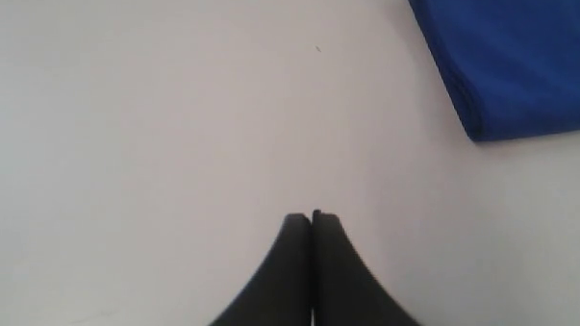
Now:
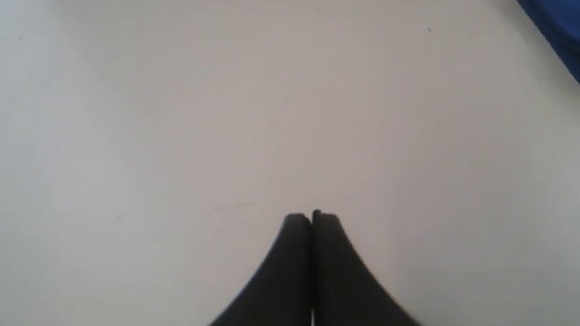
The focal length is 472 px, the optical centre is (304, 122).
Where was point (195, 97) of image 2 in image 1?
[52, 160]
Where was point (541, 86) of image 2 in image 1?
[427, 129]
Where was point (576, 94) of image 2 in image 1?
[459, 139]
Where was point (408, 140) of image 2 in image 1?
[296, 211]
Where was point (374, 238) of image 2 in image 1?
out of view
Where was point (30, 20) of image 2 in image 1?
out of view
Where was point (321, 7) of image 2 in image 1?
[201, 11]
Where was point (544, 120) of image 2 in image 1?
[428, 176]
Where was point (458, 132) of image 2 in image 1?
[346, 196]
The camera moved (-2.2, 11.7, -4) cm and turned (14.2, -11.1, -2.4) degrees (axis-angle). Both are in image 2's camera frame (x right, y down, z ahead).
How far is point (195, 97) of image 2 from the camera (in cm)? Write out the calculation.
In image 1: (52, 160)
Lens distortion: small
Corrected for the turn = (52, 160) rotated by (-14.2, 11.1, 2.4) degrees = (148, 266)
Shift in y = 266 - 97 = 169 px
Pixels from centre = 266 - 122 = 144 px
Depth = (focal length * move down - pixels from centre * move ahead) / shift = (472 * 11.7 - 144 * (-4)) / 169 = (5522.4 - (-576)) / 169 = 6098.4 / 169 = 36.1 cm
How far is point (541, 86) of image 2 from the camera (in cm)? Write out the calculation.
In image 1: (427, 129)
Lens distortion: small
Corrected for the turn = (427, 129) rotated by (-14.2, 11.1, 2.4) degrees = (536, 262)
Shift in y = 262 - 86 = 176 px
Pixels from centre = 262 - 122 = 140 px
Depth = (focal length * move down - pixels from centre * move ahead) / shift = (472 * 11.7 - 140 * (-4)) / 176 = (5522.4 - (-560)) / 176 = 6082.4 / 176 = 34.6 cm
